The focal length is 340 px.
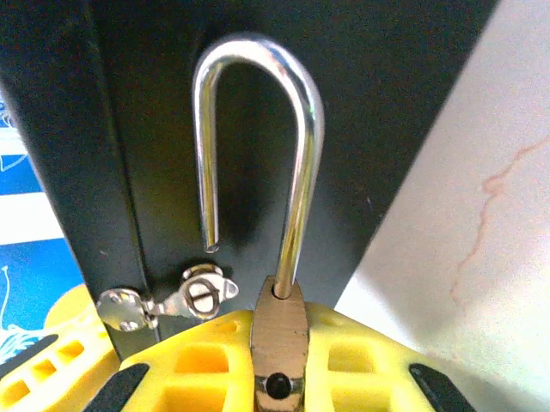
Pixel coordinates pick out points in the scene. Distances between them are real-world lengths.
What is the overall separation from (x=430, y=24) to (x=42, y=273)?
2.703ft

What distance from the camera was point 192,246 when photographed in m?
0.087

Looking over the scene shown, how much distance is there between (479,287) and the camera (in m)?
0.073

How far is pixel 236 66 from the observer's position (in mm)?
59

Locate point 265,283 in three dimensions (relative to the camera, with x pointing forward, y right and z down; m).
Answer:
(0.084, -0.002, 0.019)

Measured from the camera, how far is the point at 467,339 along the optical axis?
0.254 feet

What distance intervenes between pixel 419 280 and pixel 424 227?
0.015m

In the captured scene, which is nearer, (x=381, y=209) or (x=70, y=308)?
(x=381, y=209)

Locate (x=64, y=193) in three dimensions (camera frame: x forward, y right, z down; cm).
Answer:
(7.0, -4.4, -0.3)

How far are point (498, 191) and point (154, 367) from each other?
0.245 ft

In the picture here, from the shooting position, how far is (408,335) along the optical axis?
9.8 cm

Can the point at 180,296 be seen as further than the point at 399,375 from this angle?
Yes

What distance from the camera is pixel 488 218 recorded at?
2.71 inches

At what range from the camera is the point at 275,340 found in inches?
2.76

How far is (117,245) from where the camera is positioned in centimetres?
8.3

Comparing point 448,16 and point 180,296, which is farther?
point 180,296

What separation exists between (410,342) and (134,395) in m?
0.076

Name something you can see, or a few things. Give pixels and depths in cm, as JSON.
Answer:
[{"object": "small brass padlock", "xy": [278, 330], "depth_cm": 7.2}]
